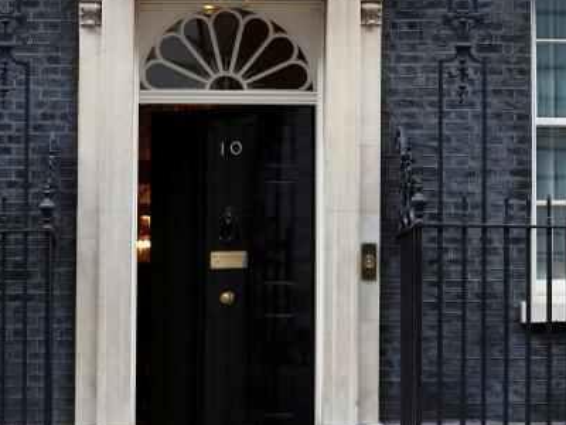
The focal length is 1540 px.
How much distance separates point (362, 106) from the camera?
33.2ft

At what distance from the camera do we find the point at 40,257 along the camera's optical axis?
10.0 metres

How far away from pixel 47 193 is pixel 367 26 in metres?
2.39

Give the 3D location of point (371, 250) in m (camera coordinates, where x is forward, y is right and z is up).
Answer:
(10.07, 0.58, -0.25)

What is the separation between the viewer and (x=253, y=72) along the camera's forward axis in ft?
34.5

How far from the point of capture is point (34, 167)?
1012cm

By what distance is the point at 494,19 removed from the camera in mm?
10373

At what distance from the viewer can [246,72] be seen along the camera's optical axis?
34.5 ft

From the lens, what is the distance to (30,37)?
10159mm

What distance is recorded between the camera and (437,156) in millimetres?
10250

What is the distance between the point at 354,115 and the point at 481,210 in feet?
3.52

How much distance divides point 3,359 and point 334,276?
2203mm

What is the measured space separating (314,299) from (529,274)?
5.86 ft

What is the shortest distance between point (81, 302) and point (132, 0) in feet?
6.57

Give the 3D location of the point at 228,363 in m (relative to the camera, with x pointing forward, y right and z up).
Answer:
(10.42, -0.37, -1.02)

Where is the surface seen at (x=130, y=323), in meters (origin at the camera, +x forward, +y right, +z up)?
(10.01, -0.99, -0.72)

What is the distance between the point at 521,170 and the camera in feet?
33.9

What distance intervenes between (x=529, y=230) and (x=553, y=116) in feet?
5.65
